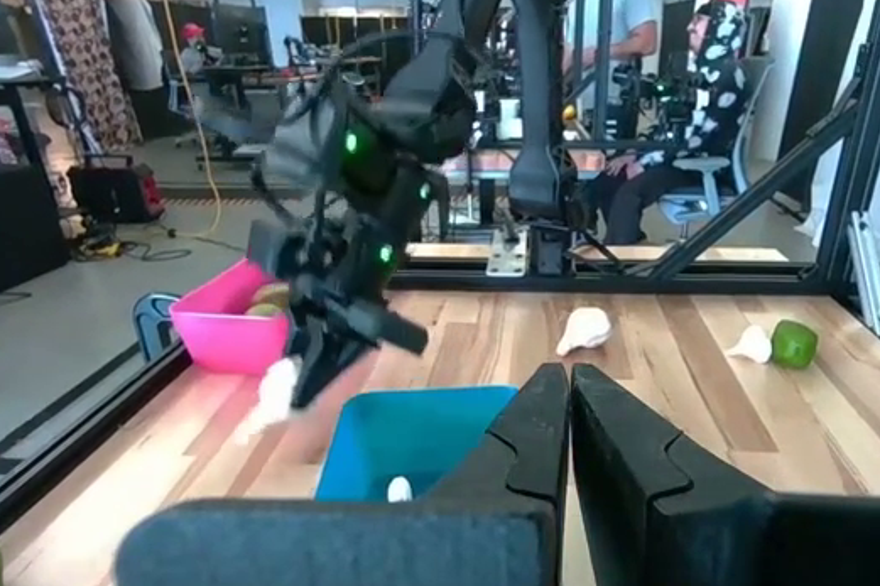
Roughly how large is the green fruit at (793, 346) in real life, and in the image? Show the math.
Real size ~ 4.5 cm
Endpoints: (788, 367), (799, 323)
Size in the image = sqrt((799 - 788)**2 + (367 - 323)**2) = 45 px
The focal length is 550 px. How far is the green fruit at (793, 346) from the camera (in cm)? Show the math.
Depth = focal length * real size / size in the image = 550 * 4.5 / 45 = 55.0 cm
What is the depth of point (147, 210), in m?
3.813
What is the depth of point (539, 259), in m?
0.708
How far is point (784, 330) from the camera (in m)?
0.537
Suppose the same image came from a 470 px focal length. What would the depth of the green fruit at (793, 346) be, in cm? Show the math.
Depth = focal length * real size / size in the image = 470 * 4.5 / 45 = 47.0 cm
